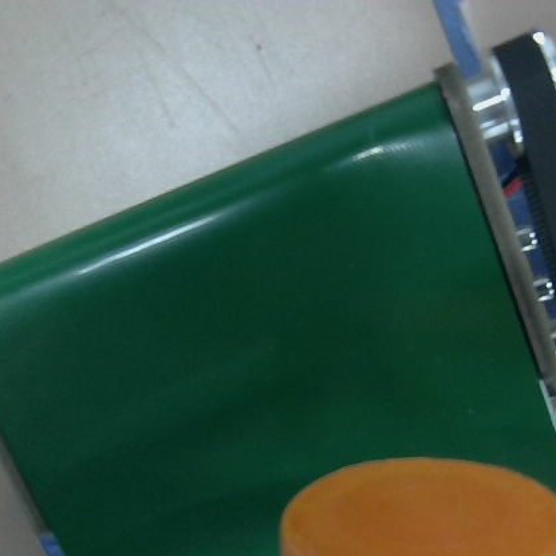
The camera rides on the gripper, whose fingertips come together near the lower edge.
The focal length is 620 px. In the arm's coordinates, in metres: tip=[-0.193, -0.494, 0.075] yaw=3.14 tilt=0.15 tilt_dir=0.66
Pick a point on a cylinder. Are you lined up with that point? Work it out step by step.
Cylinder: pixel (421, 549)
Going straight down, the gripper lands at: (404, 520)
Error right in the picture ≈ 0.005 m
Error up in the picture ≈ 0.027 m (as if seen from straight overhead; perspective puts the point's pixel below the landing spot)
Picture right, in the arm's axes = (cos(yaw), sin(yaw)) = (cos(3.14), sin(3.14)) = (-1.000, 0.002)
Picture up, in the arm's axes = (-sin(yaw), cos(yaw)) = (-0.002, -1.000)
Move = error right * picture right + error up * picture up = 0.005 * (-1.000, 0.002) + 0.027 * (-0.002, -1.000) = (-0.005, -0.027) m
Goal = tip + move = (-0.193, -0.494) + (-0.005, -0.027) = (-0.198, -0.521) m
Length of the move = sqrt((-0.005)^2 + (-0.027)^2) = 0.027 m
Lined up (within 0.02 m)? 0.027 >= 0.02, so no
